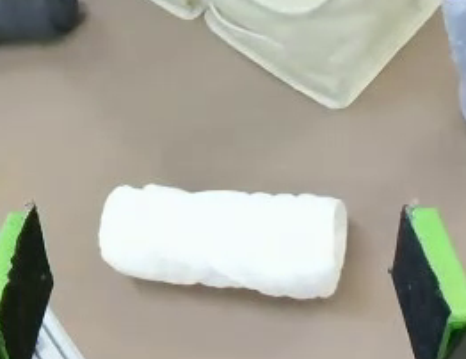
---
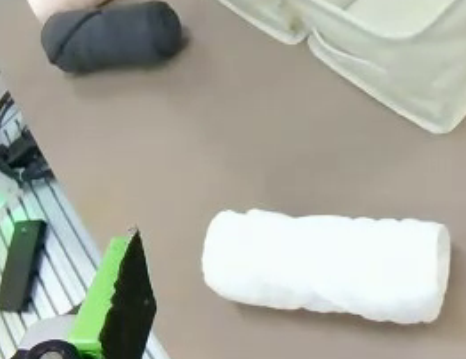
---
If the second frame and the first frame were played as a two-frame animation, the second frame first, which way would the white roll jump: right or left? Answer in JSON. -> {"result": "left"}
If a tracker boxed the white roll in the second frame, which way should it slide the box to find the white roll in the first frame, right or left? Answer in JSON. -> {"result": "left"}
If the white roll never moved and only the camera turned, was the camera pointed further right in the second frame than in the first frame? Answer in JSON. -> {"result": "no"}
